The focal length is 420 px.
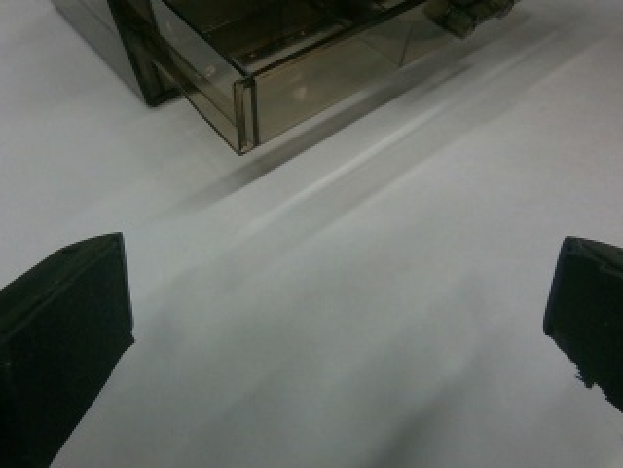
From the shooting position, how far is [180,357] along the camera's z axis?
0.135 meters

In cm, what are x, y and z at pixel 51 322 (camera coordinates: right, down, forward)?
(-4.0, 1.4, 6.4)

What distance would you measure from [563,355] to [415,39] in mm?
126

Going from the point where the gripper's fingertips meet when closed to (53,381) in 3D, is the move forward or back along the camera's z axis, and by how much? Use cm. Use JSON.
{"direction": "back", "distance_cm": 5.0}

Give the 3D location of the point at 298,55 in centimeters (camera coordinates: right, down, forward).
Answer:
(-0.4, -5.4, 12.8)

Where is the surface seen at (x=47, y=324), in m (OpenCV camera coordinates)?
(-0.040, 0.014, 0.063)

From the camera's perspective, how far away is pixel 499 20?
250 mm

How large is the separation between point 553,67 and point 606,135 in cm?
5.2

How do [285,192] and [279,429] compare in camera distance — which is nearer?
[279,429]

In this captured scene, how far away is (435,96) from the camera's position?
21.0cm

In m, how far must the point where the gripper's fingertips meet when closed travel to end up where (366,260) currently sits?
0.045

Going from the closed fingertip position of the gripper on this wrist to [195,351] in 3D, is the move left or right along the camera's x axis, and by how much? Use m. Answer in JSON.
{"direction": "left", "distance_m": 0.044}

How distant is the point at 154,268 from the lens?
15.3 centimetres

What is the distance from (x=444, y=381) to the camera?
0.433 ft

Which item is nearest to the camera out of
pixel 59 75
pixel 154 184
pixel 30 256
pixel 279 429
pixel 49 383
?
pixel 49 383

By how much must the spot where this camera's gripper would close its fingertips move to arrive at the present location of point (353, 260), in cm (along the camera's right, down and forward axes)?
(0.9, 0.2, 4.2)

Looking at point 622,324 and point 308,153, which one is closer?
point 622,324

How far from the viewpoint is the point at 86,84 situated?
0.213 metres

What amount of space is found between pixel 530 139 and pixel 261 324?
0.146 metres

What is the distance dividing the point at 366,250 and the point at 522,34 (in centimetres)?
17.6

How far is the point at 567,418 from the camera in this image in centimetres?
12.6

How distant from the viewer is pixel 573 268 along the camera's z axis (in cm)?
8.2

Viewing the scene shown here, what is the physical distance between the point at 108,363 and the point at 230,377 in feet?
0.187

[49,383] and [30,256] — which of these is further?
[30,256]

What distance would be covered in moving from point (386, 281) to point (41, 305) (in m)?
0.112

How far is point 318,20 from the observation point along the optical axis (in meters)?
0.234

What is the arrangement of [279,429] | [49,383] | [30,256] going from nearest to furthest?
[49,383] → [279,429] → [30,256]
